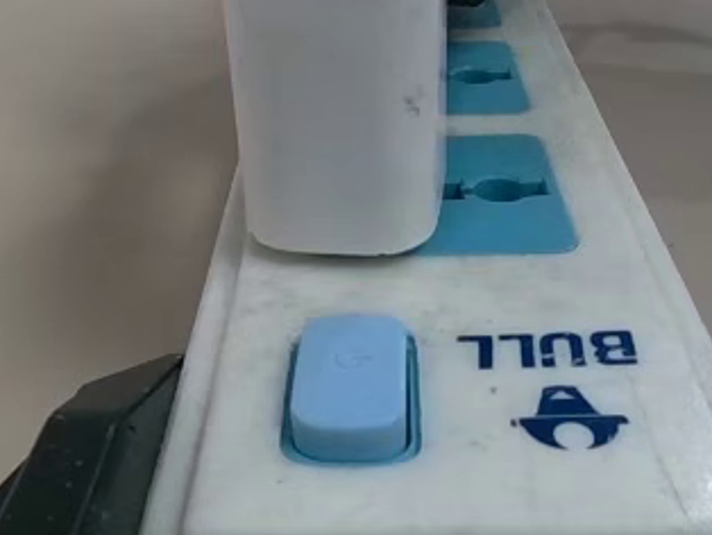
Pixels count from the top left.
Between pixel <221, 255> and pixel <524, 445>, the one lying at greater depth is pixel <221, 255>.
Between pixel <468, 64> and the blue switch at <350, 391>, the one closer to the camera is the blue switch at <350, 391>.
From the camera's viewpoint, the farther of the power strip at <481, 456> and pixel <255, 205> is pixel <255, 205>.
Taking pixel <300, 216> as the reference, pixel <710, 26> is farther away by 7.5 in.
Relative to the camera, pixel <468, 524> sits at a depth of 2.9 in.
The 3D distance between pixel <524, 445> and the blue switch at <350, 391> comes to 0.7 in.
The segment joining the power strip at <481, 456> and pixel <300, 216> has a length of 1.5 in.
